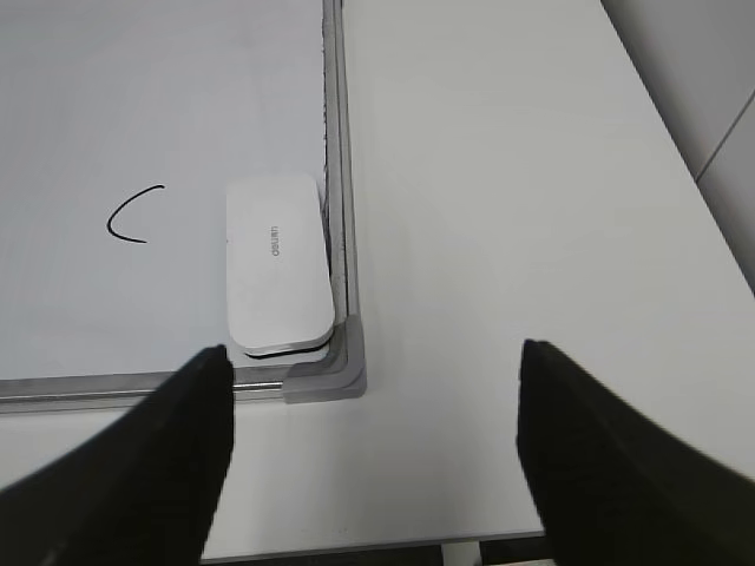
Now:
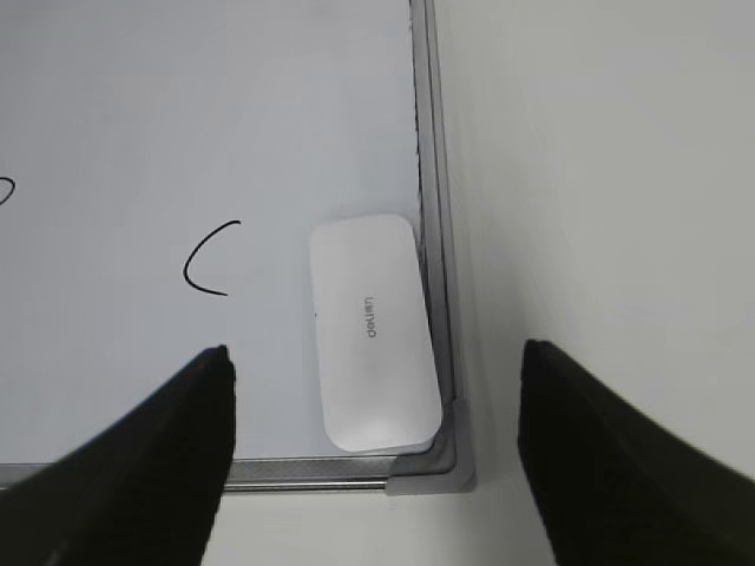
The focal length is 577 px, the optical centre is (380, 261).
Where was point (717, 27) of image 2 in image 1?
[568, 62]
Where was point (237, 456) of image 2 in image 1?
[142, 371]
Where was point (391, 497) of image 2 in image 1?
[288, 404]
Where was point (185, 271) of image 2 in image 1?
[109, 225]
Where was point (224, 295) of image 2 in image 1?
[144, 242]
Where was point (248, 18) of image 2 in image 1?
[184, 41]
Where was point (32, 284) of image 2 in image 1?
out of view
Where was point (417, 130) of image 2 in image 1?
[325, 122]
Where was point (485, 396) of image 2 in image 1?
[376, 319]
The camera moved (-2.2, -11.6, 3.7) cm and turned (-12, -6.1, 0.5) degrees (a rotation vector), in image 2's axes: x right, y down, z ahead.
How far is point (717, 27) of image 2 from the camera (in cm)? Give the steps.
Match in image 1: (568, 62)
Lens distortion: small
Without the rotation = (568, 62) rotated by (12, 6.1, -0.5) degrees = (661, -102)
Disparity in y = -102 - 27 = -129 px
Pixels from centre = -102 - 261 = -363 px
Depth = (focal length × move down - pixels from centre × move ahead) / disparity = (577 × (-11.6) - (-363) × 3.7) / (-129) = (-6693.2 - (-1343.1)) / (-129) = -5350.1 / (-129) = 41.5 cm
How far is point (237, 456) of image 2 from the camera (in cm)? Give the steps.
Match in image 1: (142, 371)
Lens distortion: small
Without the rotation = (142, 371) rotated by (12, 6.1, -0.5) degrees = (215, 249)
Disparity in y = 249 - 456 = -207 px
Pixels from centre = 249 - 261 = -12 px
Depth = (focal length × move down - pixels from centre × move ahead) / disparity = (577 × (-11.6) - (-12) × 3.7) / (-207) = (-6693.2 - (-44.4)) / (-207) = -6648.8 / (-207) = 32.1 cm
